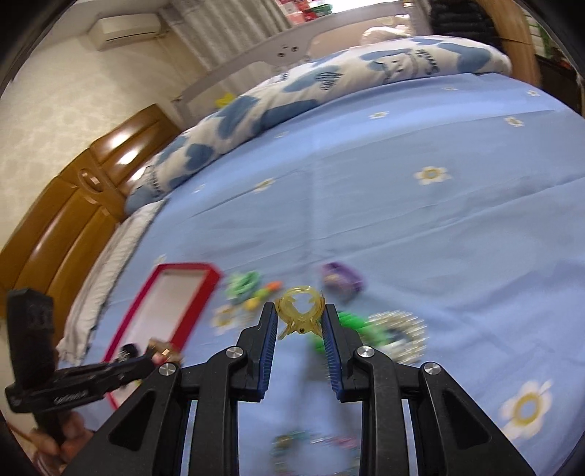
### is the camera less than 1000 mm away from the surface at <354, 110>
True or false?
true

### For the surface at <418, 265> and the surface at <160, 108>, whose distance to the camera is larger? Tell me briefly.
I think the surface at <160, 108>.

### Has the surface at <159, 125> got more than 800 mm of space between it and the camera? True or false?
true

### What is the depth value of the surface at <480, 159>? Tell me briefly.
About 236 mm from the camera.

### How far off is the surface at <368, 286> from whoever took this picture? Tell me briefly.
Roughly 212 mm.

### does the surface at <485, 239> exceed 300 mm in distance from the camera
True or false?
false

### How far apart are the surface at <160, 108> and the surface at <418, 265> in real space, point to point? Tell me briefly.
About 2003 mm, straight-line.

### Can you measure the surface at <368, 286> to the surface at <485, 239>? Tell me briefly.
Best guess: 140 mm.

